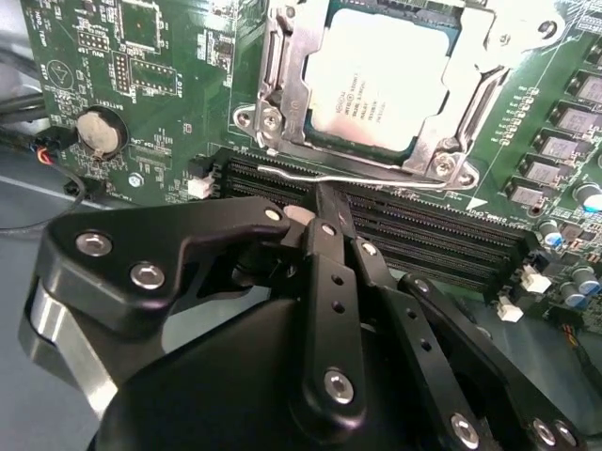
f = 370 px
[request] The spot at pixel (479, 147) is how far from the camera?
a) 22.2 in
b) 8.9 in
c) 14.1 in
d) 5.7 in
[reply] d) 5.7 in
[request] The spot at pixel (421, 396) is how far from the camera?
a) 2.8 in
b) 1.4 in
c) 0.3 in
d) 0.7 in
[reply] a) 2.8 in
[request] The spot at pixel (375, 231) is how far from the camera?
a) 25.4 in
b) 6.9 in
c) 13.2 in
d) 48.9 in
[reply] b) 6.9 in
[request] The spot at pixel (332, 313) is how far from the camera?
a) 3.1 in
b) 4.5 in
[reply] a) 3.1 in
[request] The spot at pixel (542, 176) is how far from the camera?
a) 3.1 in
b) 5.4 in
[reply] b) 5.4 in
